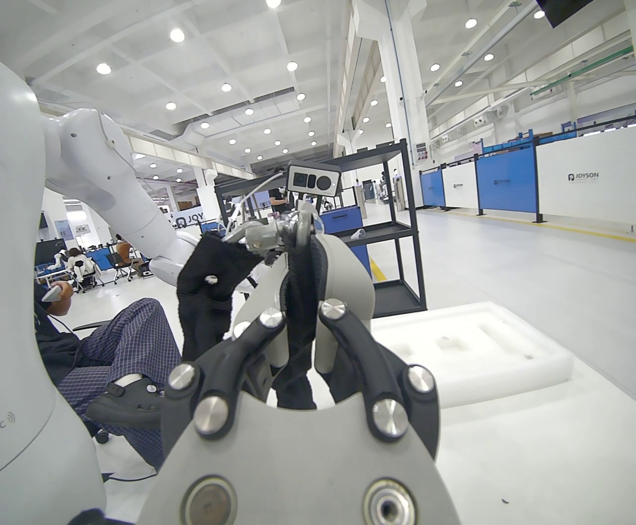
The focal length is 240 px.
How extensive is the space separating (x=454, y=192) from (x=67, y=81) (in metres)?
6.714

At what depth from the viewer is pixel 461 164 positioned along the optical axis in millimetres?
4260

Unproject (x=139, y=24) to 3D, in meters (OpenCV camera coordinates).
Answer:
(-2.100, -2.848, 2.740)

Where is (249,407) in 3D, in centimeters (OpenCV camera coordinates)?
(-1.6, 4.1, 6.3)

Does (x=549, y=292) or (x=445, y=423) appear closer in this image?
(x=445, y=423)

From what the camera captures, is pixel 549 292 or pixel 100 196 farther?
pixel 549 292

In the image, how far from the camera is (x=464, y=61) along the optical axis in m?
4.549

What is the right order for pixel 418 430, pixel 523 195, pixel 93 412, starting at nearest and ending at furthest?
pixel 418 430, pixel 93 412, pixel 523 195

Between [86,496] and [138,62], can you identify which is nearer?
[86,496]

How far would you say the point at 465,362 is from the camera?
0.376 meters

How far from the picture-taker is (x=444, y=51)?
4406 millimetres

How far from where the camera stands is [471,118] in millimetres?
5059

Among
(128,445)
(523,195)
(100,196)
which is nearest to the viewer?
(100,196)

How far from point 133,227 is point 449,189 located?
213.45 inches

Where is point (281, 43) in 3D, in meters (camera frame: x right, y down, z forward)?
(-0.453, -3.446, 3.826)

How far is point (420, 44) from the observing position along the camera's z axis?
4204 millimetres

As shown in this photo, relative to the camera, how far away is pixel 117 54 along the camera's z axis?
10.369 feet

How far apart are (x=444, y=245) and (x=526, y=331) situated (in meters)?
2.978

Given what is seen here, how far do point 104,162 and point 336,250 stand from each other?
0.431m

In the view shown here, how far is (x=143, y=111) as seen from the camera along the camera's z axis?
174.87 inches

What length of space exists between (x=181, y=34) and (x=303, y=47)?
6.538ft

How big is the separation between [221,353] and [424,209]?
6.437 m

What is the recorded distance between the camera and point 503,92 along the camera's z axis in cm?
472.2
